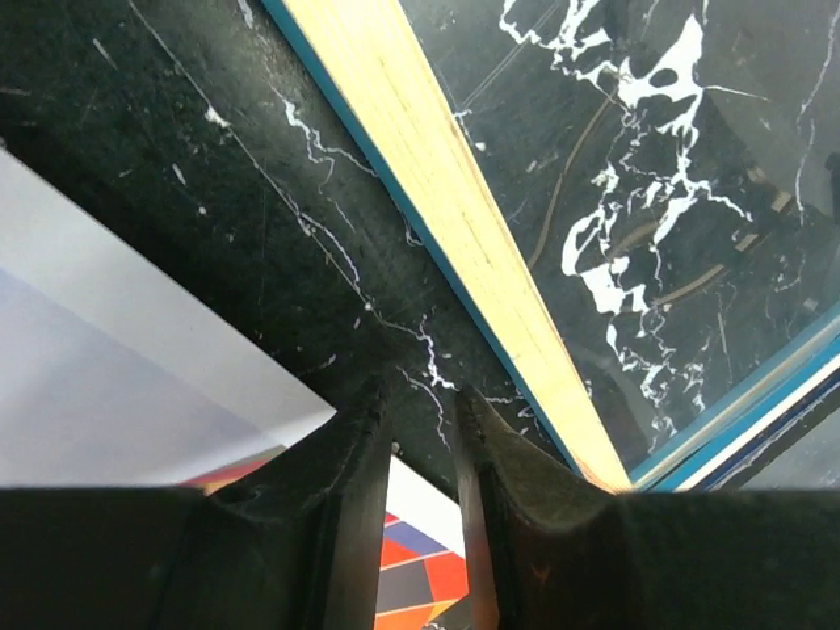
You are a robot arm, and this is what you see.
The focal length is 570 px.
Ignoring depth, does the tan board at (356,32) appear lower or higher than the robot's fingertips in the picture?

higher

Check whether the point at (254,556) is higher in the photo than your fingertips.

no

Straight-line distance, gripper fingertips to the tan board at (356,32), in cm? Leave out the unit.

9

